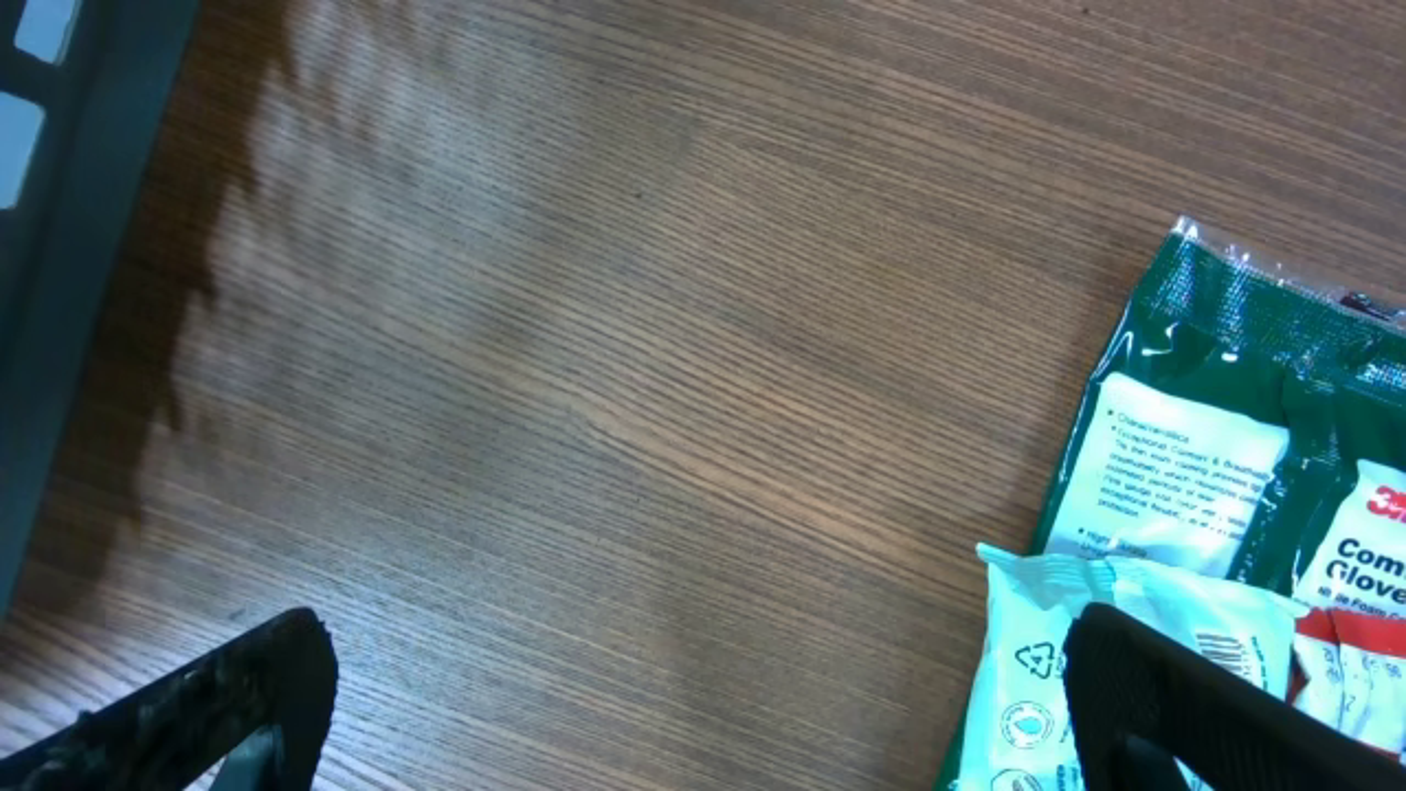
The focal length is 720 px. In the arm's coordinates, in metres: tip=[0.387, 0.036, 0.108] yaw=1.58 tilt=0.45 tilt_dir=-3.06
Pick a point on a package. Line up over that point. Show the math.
Package: at (1226, 618)
Going straight down, the gripper lands at: (716, 508)
Gap right in the picture: about 0.134 m
Gap up in the picture: about -0.023 m
Picture right, in the arm's axes = (cos(yaw), sin(yaw)) = (cos(1.58), sin(1.58)) = (-0.009, 1.000)
Picture up, in the arm's axes = (-sin(yaw), cos(yaw)) = (-1.000, -0.009)
Move = gap right * picture right + gap up * picture up = 0.134 * (-0.009, 1.000) + (-0.023) * (-1.000, -0.009) = (0.022, 0.134) m
Goal = tip + move = (0.387, 0.036) + (0.022, 0.134) = (0.409, 0.170) m
Length of the move = sqrt(0.022^2 + 0.134^2) = 0.136 m
Already lined up (within 0.02 m)? 0.136 >= 0.02, so no
